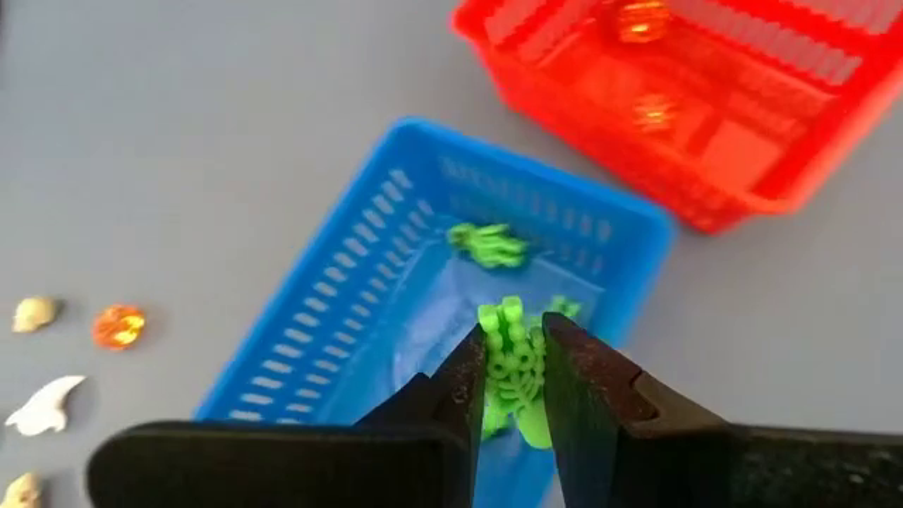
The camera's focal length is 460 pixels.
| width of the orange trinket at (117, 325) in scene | 2.4 cm |
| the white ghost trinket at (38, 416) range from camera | 23.3 cm |
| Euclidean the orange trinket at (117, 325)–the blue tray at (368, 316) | 14.4 cm |
